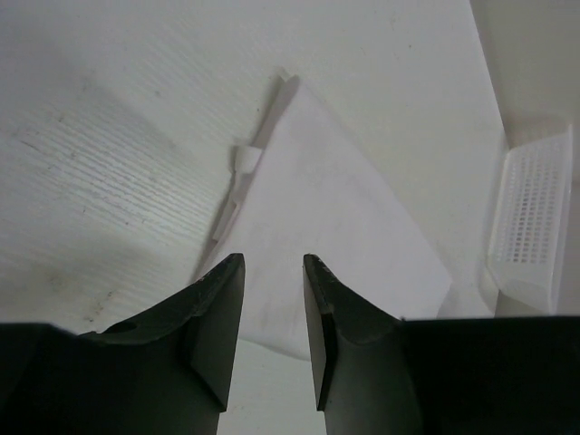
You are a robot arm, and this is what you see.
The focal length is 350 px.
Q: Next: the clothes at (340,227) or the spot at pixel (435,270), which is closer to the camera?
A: The clothes at (340,227).
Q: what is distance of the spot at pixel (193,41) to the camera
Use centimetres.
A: 18.4 centimetres.
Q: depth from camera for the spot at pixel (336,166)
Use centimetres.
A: 28.5 centimetres.
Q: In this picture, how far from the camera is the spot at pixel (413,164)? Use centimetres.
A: 39.4 centimetres.
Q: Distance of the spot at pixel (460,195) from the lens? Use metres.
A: 0.524 metres.
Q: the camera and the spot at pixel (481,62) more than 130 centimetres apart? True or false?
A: False.
